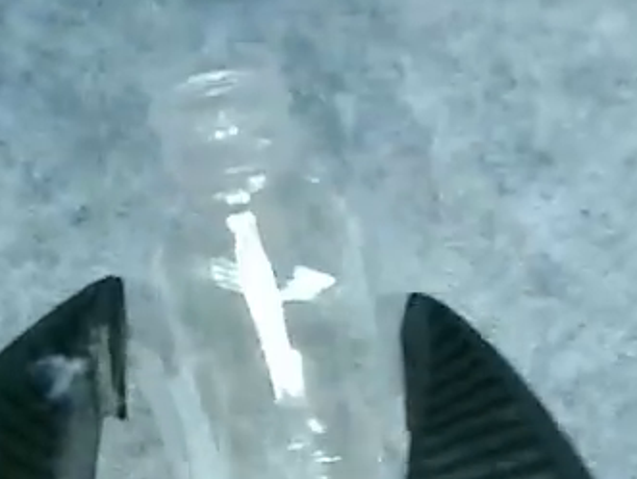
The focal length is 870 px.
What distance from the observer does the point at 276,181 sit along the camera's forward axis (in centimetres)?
13.5

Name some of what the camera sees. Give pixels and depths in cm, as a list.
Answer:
- open bottle (268,251): 13.4 cm

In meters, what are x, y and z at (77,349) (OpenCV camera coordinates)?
(-0.030, 0.014, 0.107)

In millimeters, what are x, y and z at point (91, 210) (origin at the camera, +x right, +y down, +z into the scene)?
(-38, -5, 143)

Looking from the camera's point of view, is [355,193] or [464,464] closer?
[464,464]

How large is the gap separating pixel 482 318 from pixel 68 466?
0.269ft

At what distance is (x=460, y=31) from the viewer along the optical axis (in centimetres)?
12.7

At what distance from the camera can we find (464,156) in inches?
5.44

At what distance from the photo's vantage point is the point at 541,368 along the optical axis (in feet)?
0.528

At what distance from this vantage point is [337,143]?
13.7cm

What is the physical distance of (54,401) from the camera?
10.0 centimetres

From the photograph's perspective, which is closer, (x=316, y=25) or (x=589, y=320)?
(x=316, y=25)

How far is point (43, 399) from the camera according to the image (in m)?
0.099

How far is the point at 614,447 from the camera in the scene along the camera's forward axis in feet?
0.561

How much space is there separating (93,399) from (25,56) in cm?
5.5

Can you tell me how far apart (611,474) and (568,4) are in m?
0.094

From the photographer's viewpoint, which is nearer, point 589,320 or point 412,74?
point 412,74

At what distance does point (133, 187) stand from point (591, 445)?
97mm
